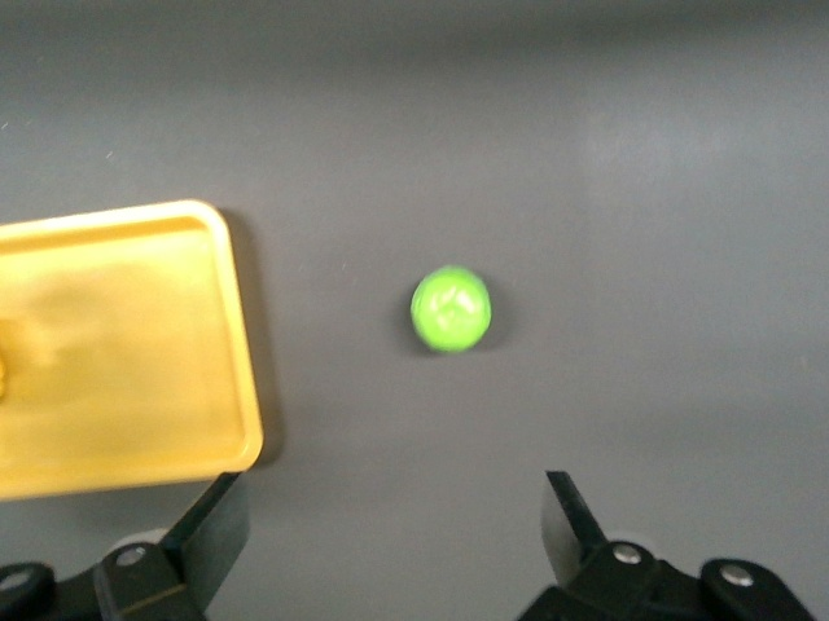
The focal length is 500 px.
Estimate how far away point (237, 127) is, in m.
0.48
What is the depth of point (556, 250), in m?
0.48
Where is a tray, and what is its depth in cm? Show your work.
Position in the image: (127, 388)
Opposite edges: (103, 212), (133, 484)
Span in the image = √((133 - 103)² + (484 - 212)²) = 274 px
Actual span ≈ 26.9 cm
Distance from the camera = focal length × actual span / span in the image = 500 × 26.9 / 274 = 49.1 cm
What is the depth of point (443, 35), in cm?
46.0
